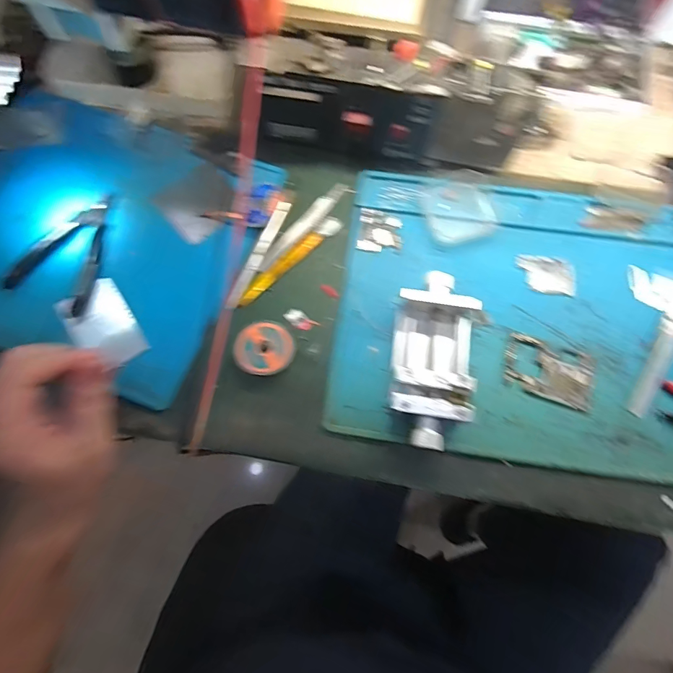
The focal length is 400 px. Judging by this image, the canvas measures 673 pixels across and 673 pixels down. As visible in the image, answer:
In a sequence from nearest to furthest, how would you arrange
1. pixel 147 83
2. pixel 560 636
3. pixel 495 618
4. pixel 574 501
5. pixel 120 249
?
pixel 574 501, pixel 120 249, pixel 147 83, pixel 560 636, pixel 495 618

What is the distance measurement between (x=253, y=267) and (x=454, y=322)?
0.590 ft

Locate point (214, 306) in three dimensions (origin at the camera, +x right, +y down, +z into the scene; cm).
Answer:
(-10.6, -2.6, 35.0)

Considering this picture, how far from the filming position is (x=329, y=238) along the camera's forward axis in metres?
0.373

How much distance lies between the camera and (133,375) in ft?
1.064

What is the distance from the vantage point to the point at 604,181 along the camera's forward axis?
0.386 m

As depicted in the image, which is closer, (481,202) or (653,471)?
(653,471)

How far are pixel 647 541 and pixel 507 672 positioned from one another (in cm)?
30.4

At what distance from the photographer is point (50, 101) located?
0.406m

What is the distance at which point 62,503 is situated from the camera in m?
0.274

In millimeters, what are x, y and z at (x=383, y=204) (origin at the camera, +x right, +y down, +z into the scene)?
(43, -124, 379)

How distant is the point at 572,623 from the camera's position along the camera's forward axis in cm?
60.7

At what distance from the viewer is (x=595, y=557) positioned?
0.615 m

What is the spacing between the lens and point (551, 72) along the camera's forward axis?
1.391 ft

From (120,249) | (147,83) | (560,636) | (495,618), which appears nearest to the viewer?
(120,249)

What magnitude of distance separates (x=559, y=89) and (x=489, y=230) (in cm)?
17.9

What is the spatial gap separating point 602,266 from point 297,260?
0.273 metres

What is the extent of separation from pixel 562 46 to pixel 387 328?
376mm

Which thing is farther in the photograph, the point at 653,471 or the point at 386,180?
the point at 386,180

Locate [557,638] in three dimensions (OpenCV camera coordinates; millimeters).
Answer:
(333, 455, 613)

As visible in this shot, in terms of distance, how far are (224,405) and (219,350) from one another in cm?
4.4

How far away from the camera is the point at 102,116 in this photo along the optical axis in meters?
0.411

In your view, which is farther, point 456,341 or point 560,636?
point 560,636
